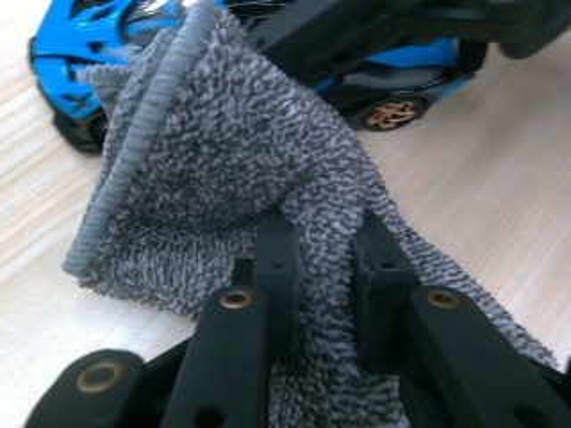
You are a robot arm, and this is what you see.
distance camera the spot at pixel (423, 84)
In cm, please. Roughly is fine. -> approx. 12cm
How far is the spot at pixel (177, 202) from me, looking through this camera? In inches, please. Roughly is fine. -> approx. 3in
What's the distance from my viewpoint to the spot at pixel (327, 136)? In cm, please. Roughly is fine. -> approx. 8cm
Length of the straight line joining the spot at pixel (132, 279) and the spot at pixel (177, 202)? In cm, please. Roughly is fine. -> approx. 2cm
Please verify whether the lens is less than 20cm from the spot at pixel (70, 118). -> yes
